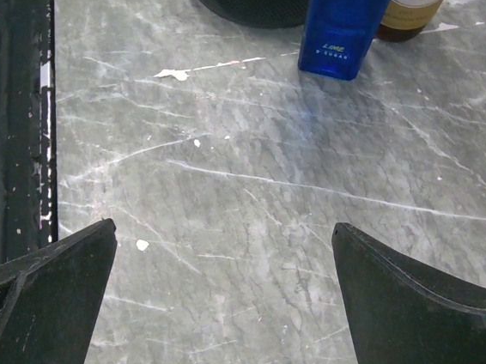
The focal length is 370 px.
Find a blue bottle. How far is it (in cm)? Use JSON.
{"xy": [349, 3], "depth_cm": 29.6}
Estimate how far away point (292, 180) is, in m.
0.340
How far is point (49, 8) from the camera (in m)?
0.415
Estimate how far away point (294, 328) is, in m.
0.297
